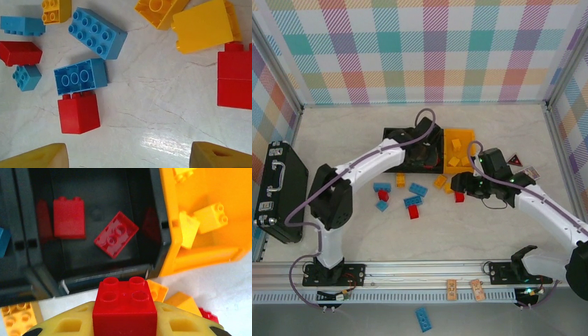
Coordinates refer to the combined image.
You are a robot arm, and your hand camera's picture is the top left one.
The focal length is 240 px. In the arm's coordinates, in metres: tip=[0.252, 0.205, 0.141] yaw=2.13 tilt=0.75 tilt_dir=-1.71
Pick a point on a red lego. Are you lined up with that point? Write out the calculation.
Red lego: at (243, 78)
Where the gripper would land if lowered vertically: (219, 105)
Offset right in the image ≈ 0.024 m
Offset up in the image ≈ 0.025 m
Image right, in the arm's axes = (cos(yaw), sin(yaw)) = (cos(2.13), sin(2.13)) = (-0.531, 0.848)
Image up, in the arm's axes = (-sin(yaw), cos(yaw)) = (-0.848, -0.531)
Move = offset right * image right + offset up * image up = 0.024 * (-0.531, 0.848) + 0.025 * (-0.848, -0.531) = (-0.034, 0.007) m
Target = tip + move = (0.252, 0.205) + (-0.034, 0.007) = (0.218, 0.212) m
Distance to move = sqrt((-0.034)^2 + 0.007^2) = 0.035 m
Lined up (within 0.02 m)? 0.035 >= 0.02, so no
